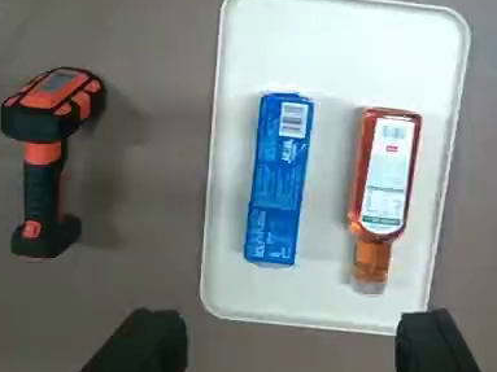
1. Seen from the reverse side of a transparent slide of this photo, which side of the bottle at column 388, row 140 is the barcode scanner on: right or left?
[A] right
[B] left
[A] right
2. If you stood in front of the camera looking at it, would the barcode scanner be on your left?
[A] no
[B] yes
[A] no
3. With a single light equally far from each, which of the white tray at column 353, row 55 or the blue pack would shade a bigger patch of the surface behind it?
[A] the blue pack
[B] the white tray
[B] the white tray
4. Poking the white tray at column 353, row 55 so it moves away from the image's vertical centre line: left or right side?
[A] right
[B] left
[B] left
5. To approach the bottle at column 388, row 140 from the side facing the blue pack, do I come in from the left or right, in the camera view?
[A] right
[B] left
[B] left
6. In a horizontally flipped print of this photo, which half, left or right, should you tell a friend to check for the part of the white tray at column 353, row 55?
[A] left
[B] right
[A] left
